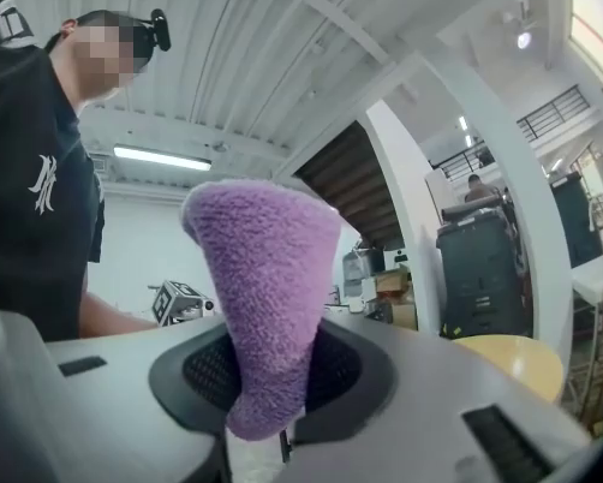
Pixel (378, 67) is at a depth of 1.13 m.
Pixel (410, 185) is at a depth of 1.65 m.
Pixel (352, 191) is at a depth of 2.79 m.
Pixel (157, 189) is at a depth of 2.43 m.
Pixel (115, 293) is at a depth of 1.91 m.
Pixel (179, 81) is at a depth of 1.03 m.
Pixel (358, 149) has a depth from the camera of 2.19 m.
